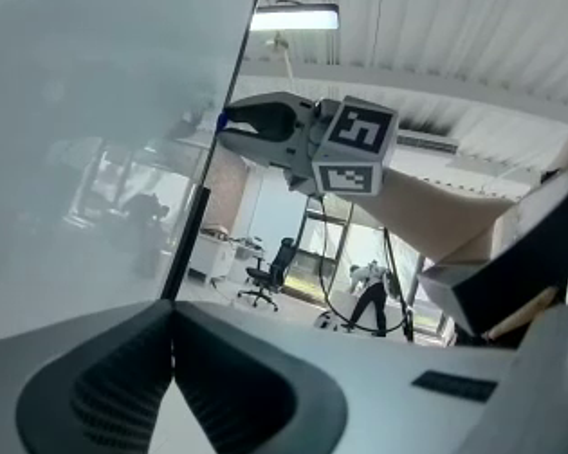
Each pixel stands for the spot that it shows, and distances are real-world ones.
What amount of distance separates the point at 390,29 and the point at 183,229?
2.71 meters

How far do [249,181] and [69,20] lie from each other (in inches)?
229.15

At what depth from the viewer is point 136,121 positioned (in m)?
0.17

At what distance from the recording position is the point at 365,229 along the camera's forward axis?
5823mm

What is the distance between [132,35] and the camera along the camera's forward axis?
0.417 feet

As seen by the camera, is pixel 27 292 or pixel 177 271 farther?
pixel 177 271

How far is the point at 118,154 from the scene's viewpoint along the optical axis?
160 millimetres

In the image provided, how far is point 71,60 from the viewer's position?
8.8cm

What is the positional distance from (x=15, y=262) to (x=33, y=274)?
0.02 meters

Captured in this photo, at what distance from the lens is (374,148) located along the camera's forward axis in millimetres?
262

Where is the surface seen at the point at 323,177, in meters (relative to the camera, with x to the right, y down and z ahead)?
(0.043, -0.051, 0.299)

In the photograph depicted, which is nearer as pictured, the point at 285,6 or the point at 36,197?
the point at 36,197

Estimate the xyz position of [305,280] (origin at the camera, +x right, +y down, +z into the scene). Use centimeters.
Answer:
(41.7, 99.0, 545.3)

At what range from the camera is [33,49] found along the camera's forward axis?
0.06 m

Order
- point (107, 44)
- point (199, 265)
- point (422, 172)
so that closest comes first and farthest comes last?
point (107, 44) < point (422, 172) < point (199, 265)

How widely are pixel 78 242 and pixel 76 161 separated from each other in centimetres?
5.9

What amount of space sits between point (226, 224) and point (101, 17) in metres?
5.37

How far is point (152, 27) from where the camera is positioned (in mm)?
146

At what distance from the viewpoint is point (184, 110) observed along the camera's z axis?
25.0cm

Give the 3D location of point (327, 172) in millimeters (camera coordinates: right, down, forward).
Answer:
(45, -54, 286)

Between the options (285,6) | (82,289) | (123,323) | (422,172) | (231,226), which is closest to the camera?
(123,323)

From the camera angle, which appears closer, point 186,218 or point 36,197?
point 36,197

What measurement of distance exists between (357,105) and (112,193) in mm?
256
